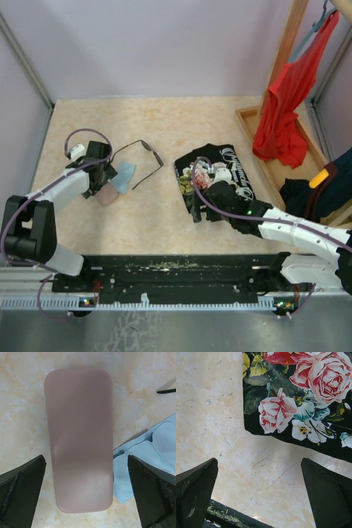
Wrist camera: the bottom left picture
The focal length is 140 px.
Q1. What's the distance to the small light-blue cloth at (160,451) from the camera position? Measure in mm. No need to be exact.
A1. Roughly 184 mm

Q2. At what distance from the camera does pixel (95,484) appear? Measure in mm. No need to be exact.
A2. Roughly 165 mm

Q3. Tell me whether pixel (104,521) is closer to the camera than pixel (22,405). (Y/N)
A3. N

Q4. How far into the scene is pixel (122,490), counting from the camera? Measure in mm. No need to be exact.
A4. Roughly 196 mm

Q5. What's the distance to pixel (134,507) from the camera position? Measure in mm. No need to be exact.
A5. Roughly 209 mm

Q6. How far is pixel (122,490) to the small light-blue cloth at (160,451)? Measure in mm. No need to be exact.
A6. Roughly 72 mm

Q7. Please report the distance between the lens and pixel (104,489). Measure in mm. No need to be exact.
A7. Roughly 167 mm

